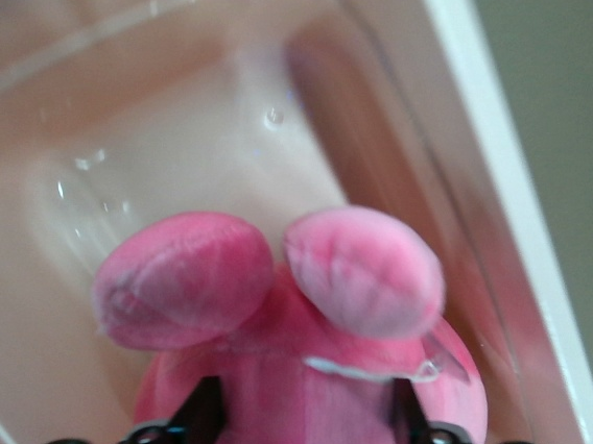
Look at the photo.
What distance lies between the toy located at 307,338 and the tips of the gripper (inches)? about 1.1in
